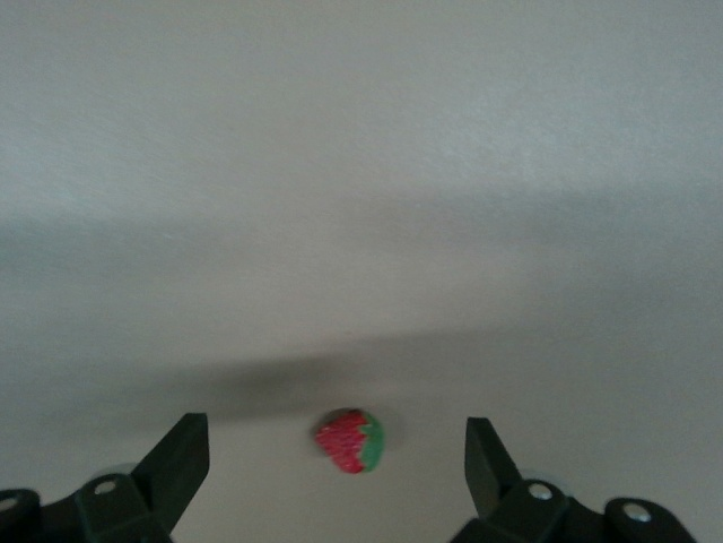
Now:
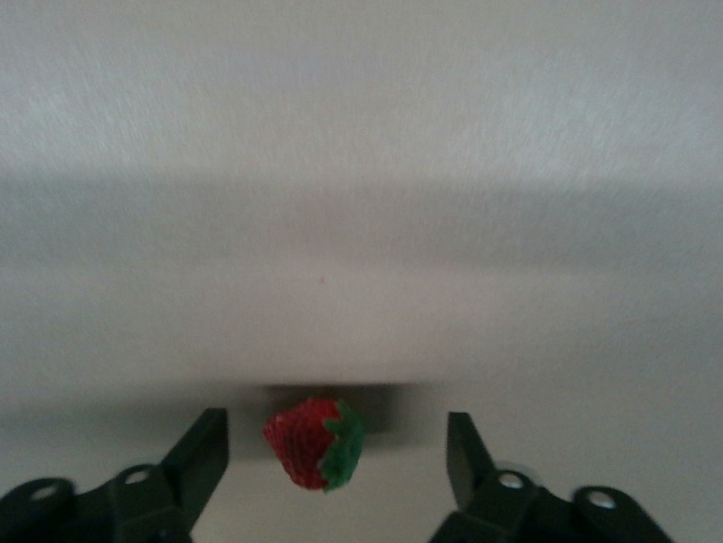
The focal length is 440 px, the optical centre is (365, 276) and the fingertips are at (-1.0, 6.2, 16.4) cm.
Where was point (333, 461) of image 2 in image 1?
[363, 456]
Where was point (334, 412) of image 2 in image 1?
[360, 423]
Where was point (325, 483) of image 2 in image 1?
[360, 468]
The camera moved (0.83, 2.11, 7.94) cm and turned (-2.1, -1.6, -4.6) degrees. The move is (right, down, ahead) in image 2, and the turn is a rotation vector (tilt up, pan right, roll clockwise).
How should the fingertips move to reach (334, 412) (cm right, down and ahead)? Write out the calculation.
In image 1: (360, 423)
Lens distortion: small
With the camera's turn undone = (360, 423) rotated by (2.1, 1.6, 4.6) degrees = (361, 405)
Disparity in x = 361 - 334 = 27 px
Pixels from centre = 361 - 365 = -4 px
Depth = (focal length * move right - pixels from centre * move ahead) / disparity = (440 * 0.83 - (-4) * 7.94) / 27 = (365.2 - (-31.76)) / 27 = 396.96 / 27 = 14.7 cm
Right of the camera = (x - centre x) * depth / focal length = (334 - 365) * 14.7 / 440 = -1.0 cm
Down from the camera = (y - centre y) * depth / focal length = (412 - 276) * 14.7 / 440 = 4.5 cm
Offset = (right, down, depth) - fingertips = (-1.0, 4.5, 14.7) - (-1.0, 6.2, 16.4) = (0.0, -1.7, -1.7) cm
Between the fingers? no
